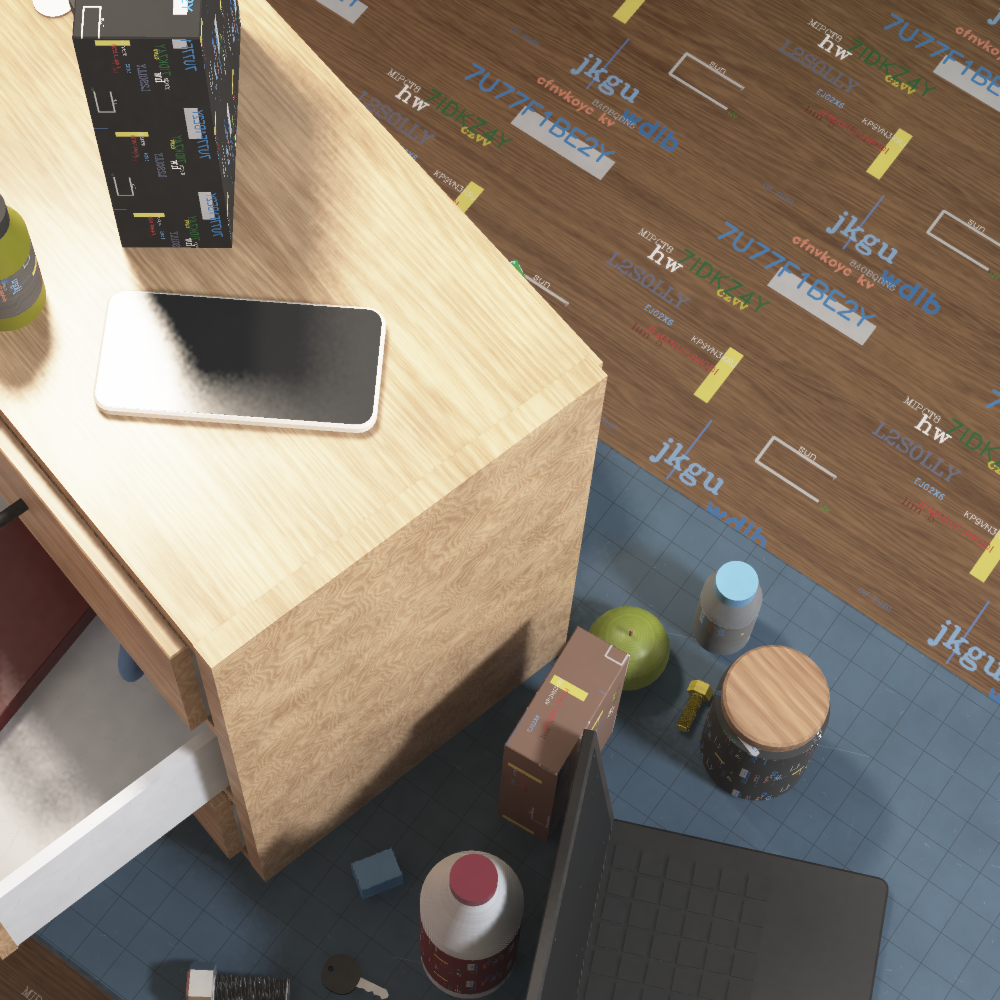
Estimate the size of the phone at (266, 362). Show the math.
Actual span ≈ 15.6 cm
Opposite edges: (100, 350), (381, 371)
Span in the image = √((381 − 100)² + (371 − 350)²) = 282 px
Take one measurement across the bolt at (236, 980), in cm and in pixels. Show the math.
Actual span ≈ 6.9 cm
Opposite edges: (187, 980), (289, 980)
Span in the image = 289 − 187 = 102 px
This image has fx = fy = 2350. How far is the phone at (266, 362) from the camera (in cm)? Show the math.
Depth = focal length × actual span / span in the image = 2350 × 15.6 / 282 = 130.0 cm
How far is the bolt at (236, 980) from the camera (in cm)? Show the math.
Depth = focal length × actual span / span in the image = 2350 × 6.9 / 102 = 159.0 cm
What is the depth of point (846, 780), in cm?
169.3
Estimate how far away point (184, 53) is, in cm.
116.3
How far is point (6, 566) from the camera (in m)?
1.543
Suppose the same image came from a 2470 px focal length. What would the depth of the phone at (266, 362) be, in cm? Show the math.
Depth = focal length × actual span / span in the image = 2470 × 15.6 / 282 = 136.6 cm
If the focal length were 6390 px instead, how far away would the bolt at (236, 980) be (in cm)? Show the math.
Depth = focal length × actual span / span in the image = 6390 × 6.9 / 102 = 432.3 cm
